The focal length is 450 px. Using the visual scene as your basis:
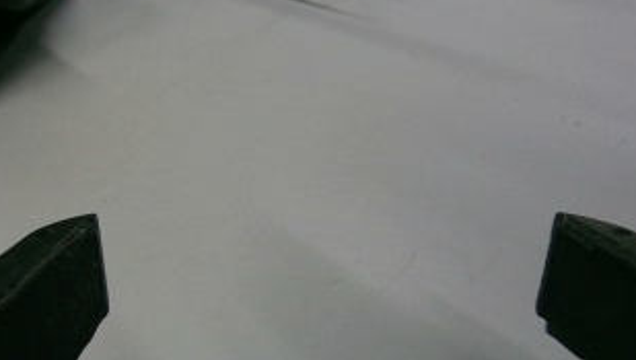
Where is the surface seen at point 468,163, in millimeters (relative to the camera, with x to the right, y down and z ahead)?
(53, -6, 166)

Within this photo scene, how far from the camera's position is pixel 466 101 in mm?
186

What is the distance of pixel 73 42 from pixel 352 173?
0.723 ft

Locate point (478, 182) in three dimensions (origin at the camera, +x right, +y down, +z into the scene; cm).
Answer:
(5.5, 0.1, 16.0)

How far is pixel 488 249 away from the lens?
143mm

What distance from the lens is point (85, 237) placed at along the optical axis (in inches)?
3.04

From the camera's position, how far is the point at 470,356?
0.124m

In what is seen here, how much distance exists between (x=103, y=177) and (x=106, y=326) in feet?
0.242

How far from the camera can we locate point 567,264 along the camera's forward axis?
85 mm

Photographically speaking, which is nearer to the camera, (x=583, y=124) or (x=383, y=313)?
(x=383, y=313)

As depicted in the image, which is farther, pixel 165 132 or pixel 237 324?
pixel 165 132

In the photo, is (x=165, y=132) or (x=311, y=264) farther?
(x=165, y=132)

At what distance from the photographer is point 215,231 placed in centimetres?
16.4

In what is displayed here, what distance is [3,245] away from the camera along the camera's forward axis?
0.177 metres

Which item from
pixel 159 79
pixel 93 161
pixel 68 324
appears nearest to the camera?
pixel 68 324

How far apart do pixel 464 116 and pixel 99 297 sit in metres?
0.148

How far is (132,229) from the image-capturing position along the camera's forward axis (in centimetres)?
17.2

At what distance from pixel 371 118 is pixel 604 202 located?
86 mm

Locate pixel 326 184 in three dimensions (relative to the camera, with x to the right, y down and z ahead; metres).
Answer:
(0.003, 0.002, 0.171)

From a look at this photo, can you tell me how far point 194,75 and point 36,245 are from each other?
17.3 centimetres

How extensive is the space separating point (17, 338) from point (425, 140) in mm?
148

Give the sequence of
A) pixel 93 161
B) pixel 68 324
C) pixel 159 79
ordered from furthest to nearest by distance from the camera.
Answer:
1. pixel 159 79
2. pixel 93 161
3. pixel 68 324

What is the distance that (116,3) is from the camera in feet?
0.991
